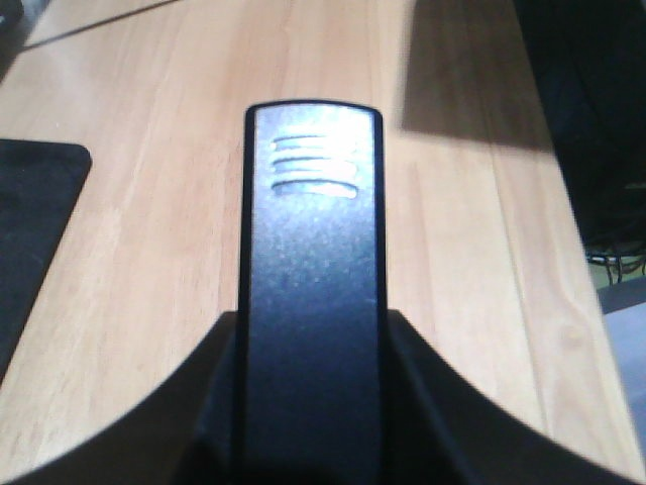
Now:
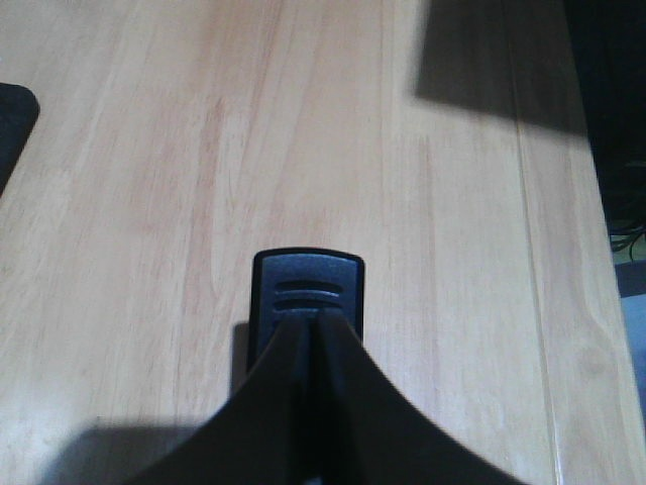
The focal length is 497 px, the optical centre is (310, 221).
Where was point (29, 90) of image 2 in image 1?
[83, 147]
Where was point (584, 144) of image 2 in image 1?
[551, 158]
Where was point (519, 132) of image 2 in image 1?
[493, 153]
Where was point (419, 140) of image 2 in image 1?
[407, 164]
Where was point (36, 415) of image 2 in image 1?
[103, 404]
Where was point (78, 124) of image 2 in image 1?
[124, 171]
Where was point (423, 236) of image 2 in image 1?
[417, 242]
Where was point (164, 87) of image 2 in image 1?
[192, 137]
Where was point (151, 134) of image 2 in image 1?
[184, 175]
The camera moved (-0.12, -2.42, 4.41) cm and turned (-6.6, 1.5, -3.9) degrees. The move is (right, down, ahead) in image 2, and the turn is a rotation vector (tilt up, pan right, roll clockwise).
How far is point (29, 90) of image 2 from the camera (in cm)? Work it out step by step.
In image 1: (83, 147)
Lens distortion: small
Corrected for the turn = (83, 147) rotated by (6.6, -1.5, 3.9) degrees = (69, 69)
Parallax in x = 69 − 29 = 40 px
Pixels from centre = 69 − 310 = -241 px
Depth = (focal length × move right − pixels from centre × move ahead) / parallax = (497 × (-0.12) − (-241) × 4.41) / 40 = (-59.64 − (-1062.81)) / 40 = 1003.17 / 40 = 25.1 cm
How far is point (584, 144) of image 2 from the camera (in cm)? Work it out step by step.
In image 1: (551, 158)
Lens distortion: small
Corrected for the turn = (551, 158) rotated by (6.6, -1.5, 3.9) degrees = (545, 116)
Parallax in x = 545 − 584 = -39 px
Pixels from centre = 545 − 310 = 235 px
Depth = (focal length × move right − pixels from centre × move ahead) / parallax = (497 × (-0.12) − 235 × 4.41) / (-39) = (-59.64 − 1036.35) / (-39) = -1095.99 / (-39) = 28.1 cm
